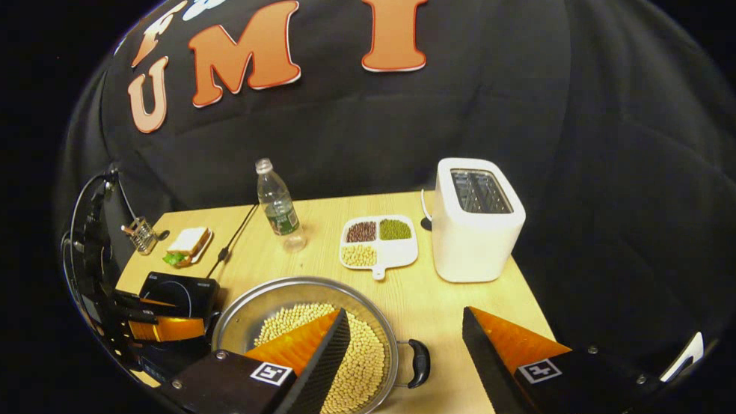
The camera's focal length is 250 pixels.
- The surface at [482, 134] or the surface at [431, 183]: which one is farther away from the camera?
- The surface at [431, 183].
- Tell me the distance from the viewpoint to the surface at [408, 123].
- Approx. 0.593 m.
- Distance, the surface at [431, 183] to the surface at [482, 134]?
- Approx. 0.231 m.
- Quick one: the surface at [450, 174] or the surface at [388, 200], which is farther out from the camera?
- The surface at [388, 200].
